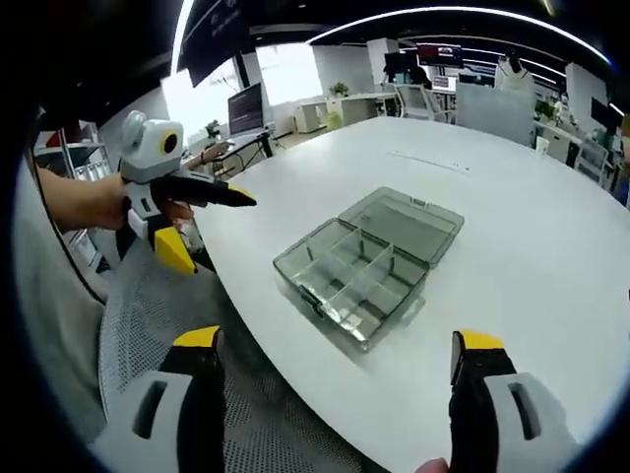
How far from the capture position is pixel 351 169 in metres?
0.547

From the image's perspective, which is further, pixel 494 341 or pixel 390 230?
pixel 390 230

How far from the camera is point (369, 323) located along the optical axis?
0.735ft

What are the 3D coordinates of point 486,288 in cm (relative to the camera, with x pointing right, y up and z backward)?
(20.7, -6.4, -21.2)

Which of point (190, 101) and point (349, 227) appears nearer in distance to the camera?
point (349, 227)

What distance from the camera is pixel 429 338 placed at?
0.192m

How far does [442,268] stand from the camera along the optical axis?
0.843ft

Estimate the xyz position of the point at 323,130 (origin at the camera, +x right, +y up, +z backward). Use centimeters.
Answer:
(-15.3, 247.2, -423.7)

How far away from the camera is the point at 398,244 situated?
288mm

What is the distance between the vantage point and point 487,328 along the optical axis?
0.572ft

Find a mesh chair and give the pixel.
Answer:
(148, 315)

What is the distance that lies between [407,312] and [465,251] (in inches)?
6.41

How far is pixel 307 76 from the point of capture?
388.0cm

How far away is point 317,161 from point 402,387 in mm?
652

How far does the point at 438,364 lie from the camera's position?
0.548 feet

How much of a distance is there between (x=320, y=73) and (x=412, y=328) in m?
5.729

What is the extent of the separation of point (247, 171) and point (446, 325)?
80.9 centimetres

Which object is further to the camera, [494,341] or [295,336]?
[295,336]
